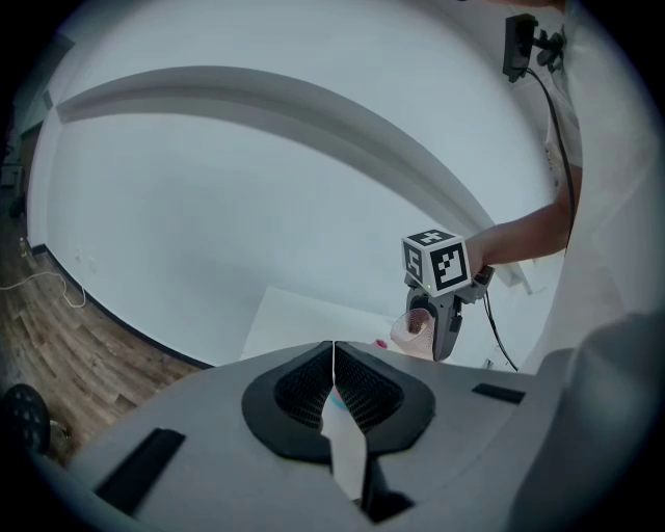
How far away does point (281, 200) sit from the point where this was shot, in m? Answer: The camera is 0.549m from point (281, 200).
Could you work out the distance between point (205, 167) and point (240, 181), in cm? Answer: 17.1cm
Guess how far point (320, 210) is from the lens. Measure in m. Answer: Approximately 0.589m.
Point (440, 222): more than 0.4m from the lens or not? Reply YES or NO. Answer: YES
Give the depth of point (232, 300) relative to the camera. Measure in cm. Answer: I'd estimate 60.9cm.
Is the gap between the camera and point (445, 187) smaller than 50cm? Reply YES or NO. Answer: NO
